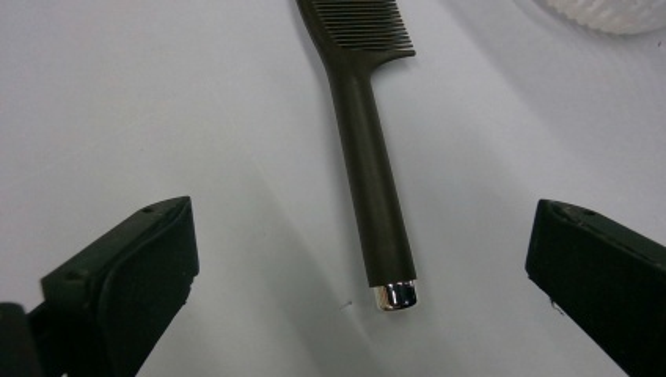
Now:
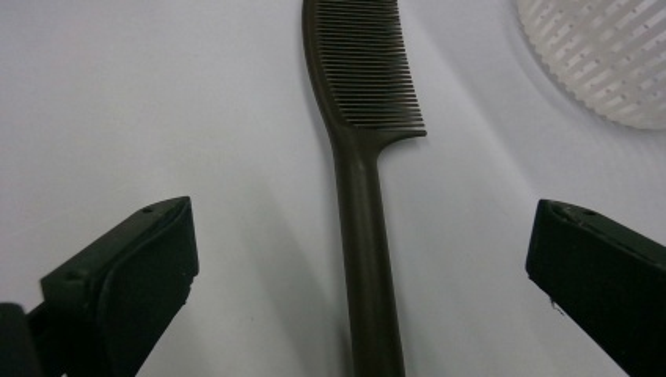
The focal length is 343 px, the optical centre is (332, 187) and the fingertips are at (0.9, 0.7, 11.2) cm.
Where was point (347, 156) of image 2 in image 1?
[342, 74]
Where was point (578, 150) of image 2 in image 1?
[564, 60]
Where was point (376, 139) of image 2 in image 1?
[367, 58]
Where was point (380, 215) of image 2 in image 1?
[380, 139]
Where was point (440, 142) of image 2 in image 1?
[429, 62]
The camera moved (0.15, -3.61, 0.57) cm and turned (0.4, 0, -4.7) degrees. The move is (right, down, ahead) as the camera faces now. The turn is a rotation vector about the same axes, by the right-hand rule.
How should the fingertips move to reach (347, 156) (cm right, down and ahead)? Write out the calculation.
Same point in image 1: (342, 74)
Lens distortion: small
Corrected for the turn = (342, 74) rotated by (-0.4, 0, 4.7) degrees = (351, 78)
Parallax in y = 78 - 156 = -78 px
Pixels from centre = 78 - 187 = -109 px
Depth = (focal length * move down - pixels from centre * move ahead) / parallax = (343 * (-3.61) - (-109) * 0.57) / (-78) = (-1238.23 - (-62.13)) / (-78) = -1176.1 / (-78) = 15.1 cm
Right of the camera = (x - centre x) * depth / focal length = (347 - 332) * 15.1 / 343 = 0.7 cm
Down from the camera = (y - centre y) * depth / focal length = (156 - 187) * 15.1 / 343 = -1.4 cm
Offset = (right, down, depth) - fingertips = (0.7, -1.4, 15.1) - (0.9, 0.7, 11.2) = (-0.2, -2.1, 3.9) cm
Between the fingers? no
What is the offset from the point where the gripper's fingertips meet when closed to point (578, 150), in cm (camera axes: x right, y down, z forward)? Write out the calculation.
Same point in image 1: (564, 60)
Lens distortion: small
Corrected for the turn = (564, 60) rotated by (-0.4, 0, 4.7) degrees = (573, 82)
Parallax in y = 82 - 150 = -68 px
Pixels from centre = 82 - 187 = -105 px
Depth = (focal length * move down - pixels from centre * move ahead) / parallax = (343 * (-3.61) - (-105) * 0.57) / (-68) = (-1238.23 - (-59.85)) / (-68) = -1178.38 / (-68) = 17.3 cm
Right of the camera ≈ 12.6 cm
Down from the camera ≈ -1.9 cm
Offset = (right, down, depth) - fingertips = (12.6, -1.9, 17.3) - (0.9, 0.7, 11.2) = (11.7, -2.6, 6.1) cm
Between the fingers? no
